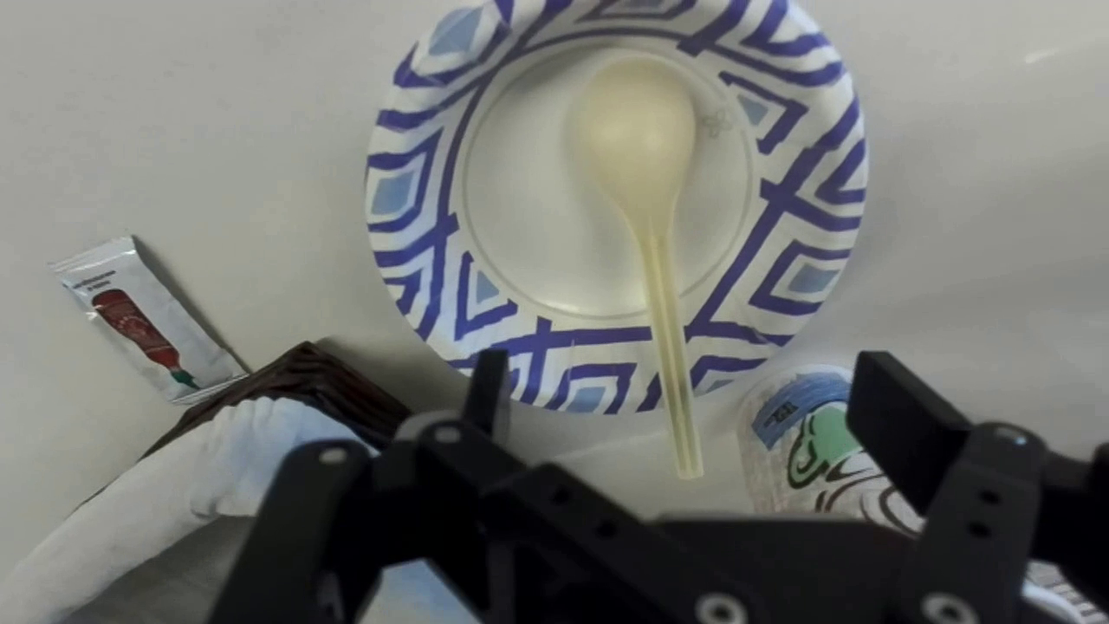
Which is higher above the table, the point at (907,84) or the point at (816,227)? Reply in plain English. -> Of the point at (907,84) and the point at (816,227), the point at (816,227) is higher.
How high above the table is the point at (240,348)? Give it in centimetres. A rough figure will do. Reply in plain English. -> Relative to the table, the height of the point at (240,348) is 0 cm.
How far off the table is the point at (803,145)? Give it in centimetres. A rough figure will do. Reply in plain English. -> The point at (803,145) is 2 cm above the table.
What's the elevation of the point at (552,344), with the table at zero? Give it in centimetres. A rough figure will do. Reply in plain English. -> The point at (552,344) is 2 cm above the table.
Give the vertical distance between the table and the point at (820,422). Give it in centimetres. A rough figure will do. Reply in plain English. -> Relative to the table, the height of the point at (820,422) is 3 cm.
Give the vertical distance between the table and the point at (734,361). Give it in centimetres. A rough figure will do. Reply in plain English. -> The point at (734,361) is 3 cm above the table.
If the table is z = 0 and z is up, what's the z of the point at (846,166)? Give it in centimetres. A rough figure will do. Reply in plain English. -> Relative to the table, the height of the point at (846,166) is 3 cm.
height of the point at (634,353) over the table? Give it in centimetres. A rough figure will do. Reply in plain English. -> The point at (634,353) is 2 cm above the table.
